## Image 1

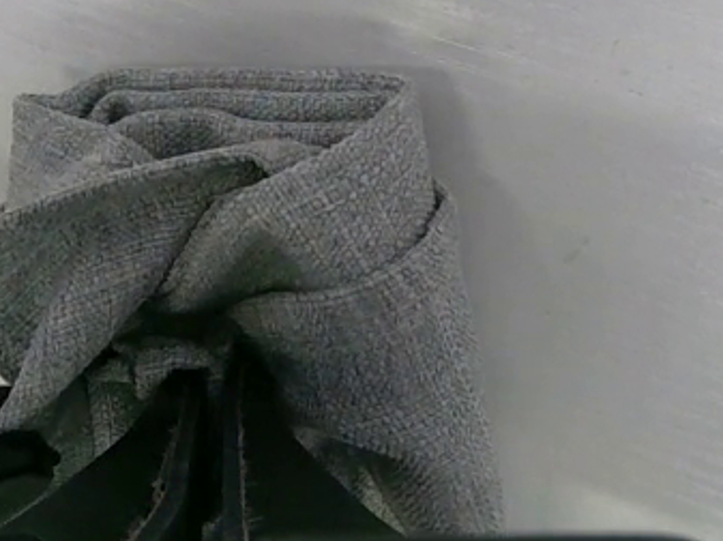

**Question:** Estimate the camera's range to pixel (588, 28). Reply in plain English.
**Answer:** The distance from the camera to pixel (588, 28) is 11.3cm.

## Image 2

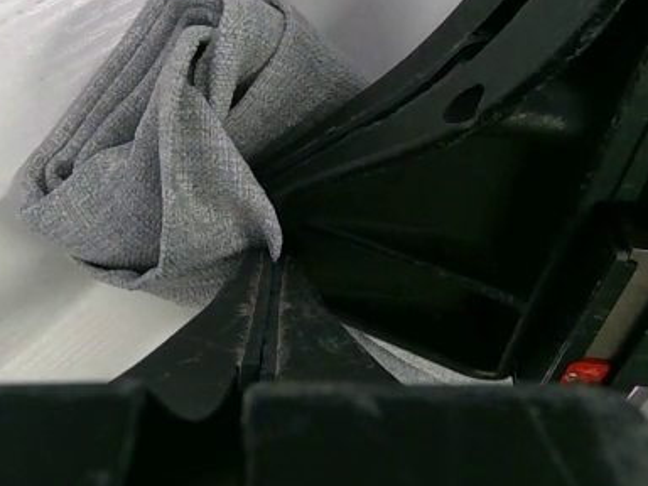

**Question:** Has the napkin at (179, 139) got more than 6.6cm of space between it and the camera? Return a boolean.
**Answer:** true

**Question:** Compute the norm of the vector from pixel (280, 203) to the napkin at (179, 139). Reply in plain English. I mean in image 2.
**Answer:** The segment joining pixel (280, 203) and the napkin at (179, 139) has a length of 2.5cm.

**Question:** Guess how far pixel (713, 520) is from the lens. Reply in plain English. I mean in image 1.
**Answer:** In camera coordinates, pixel (713, 520) has a depth of 13.9cm.

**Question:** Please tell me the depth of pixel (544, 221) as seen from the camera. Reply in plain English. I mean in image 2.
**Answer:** Looking through the camera, pixel (544, 221) is about 12.3cm away.

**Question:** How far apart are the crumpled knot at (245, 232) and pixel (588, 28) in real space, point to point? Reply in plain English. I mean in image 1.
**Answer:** Straight-line distance, the crumpled knot at (245, 232) to pixel (588, 28): 5.2cm.

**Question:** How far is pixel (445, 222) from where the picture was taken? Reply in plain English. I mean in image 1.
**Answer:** The distance from the camera to pixel (445, 222) is 12.3cm.

